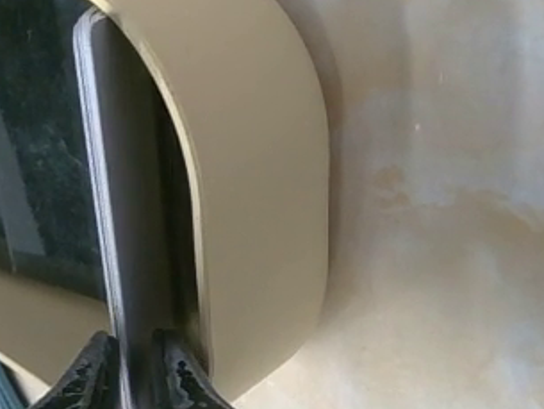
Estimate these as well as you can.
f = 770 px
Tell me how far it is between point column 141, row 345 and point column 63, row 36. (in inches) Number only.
3.0

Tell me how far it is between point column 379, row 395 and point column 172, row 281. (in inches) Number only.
2.3

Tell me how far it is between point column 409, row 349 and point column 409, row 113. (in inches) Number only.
2.0

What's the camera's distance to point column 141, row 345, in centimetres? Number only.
14.5

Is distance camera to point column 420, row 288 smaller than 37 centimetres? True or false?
True.

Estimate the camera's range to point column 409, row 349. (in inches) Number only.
6.5

